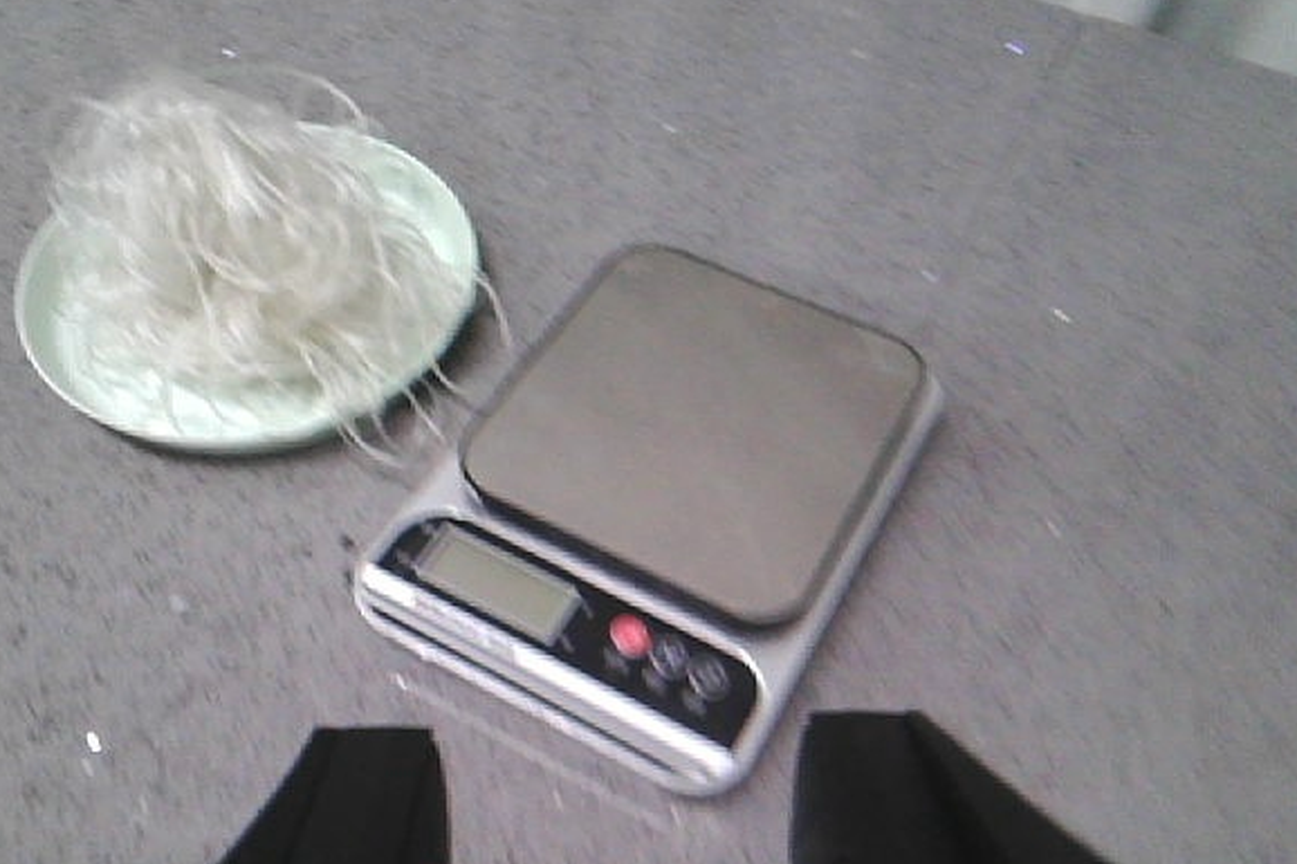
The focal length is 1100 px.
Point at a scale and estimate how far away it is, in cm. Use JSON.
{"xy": [631, 553], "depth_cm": 37.0}
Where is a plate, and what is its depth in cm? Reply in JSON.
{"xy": [162, 411], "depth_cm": 42.4}
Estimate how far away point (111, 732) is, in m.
0.367
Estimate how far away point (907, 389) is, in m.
0.410
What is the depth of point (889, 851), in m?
0.095
